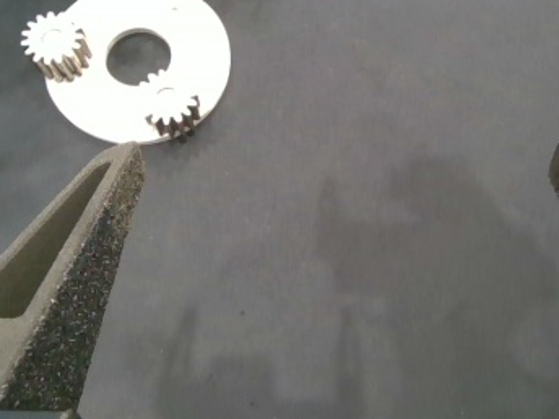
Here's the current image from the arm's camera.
camera distance the surface at [405, 104] minus the surface at [202, 390]: 5.4 cm
camera distance the surface at [554, 60] minus the surface at [294, 345]: 6.0 cm
3D dist the surface at [554, 60] to the disc located at [197, 59]: 29.1 cm
range to the surface at [137, 67]: 40.4 cm
viewer distance to the surface at [317, 67]: 41.0 cm
distance from camera to the disc located at [197, 59]: 40.0 cm
